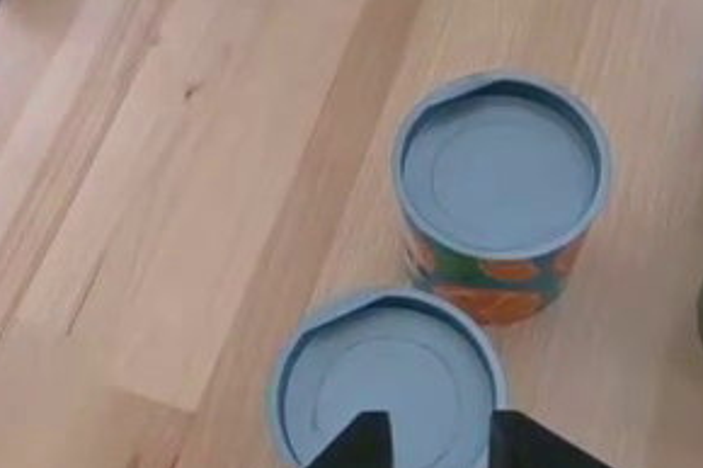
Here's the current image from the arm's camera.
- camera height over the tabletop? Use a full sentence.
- The lens's height over the tabletop is 310 millimeters.
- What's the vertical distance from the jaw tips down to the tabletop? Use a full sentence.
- The fingertips are 201 millimeters off the tabletop.
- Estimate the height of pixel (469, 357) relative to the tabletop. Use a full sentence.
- Measured up from the tabletop, pixel (469, 357) is at 97 millimeters.
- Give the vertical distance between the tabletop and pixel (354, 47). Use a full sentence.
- Measured up from the tabletop, pixel (354, 47) is at 0 millimeters.
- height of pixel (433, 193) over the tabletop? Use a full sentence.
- Relative to the tabletop, the height of pixel (433, 193) is 95 millimeters.
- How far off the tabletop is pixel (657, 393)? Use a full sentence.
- Relative to the tabletop, the height of pixel (657, 393) is 45 millimeters.
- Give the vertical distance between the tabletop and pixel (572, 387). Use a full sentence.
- Pixel (572, 387) is 45 millimeters above the tabletop.
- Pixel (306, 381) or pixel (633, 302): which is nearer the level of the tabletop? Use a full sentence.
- The one that's lower is pixel (633, 302).
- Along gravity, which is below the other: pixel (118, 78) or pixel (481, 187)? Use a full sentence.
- The one that's lower is pixel (118, 78).
